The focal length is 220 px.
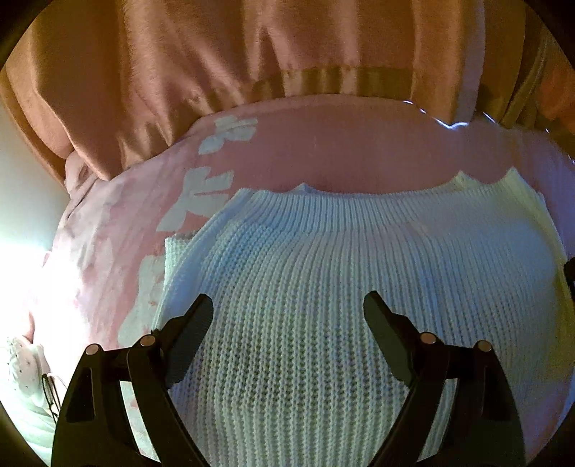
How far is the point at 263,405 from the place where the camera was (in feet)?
0.338

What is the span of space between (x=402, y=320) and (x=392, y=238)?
0.321ft

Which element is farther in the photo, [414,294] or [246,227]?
[246,227]

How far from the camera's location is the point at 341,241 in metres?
0.170

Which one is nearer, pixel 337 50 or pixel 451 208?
pixel 451 208

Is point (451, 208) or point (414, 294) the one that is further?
point (451, 208)

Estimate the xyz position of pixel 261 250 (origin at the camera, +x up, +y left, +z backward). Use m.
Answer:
(-0.014, 0.020, -0.170)

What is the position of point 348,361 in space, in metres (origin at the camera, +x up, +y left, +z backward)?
(-0.078, -0.037, -0.114)

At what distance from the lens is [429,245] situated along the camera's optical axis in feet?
0.501

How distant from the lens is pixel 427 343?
64 mm

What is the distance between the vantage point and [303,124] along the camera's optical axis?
306mm

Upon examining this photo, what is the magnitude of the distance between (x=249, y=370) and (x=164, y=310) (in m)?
0.071

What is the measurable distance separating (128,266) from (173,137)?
242 millimetres

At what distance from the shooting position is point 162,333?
7.3cm

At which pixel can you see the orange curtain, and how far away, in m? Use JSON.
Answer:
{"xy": [215, 53], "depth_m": 0.220}

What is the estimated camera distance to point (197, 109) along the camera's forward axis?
31.2 cm

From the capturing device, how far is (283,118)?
321 millimetres

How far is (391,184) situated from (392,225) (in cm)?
6.9
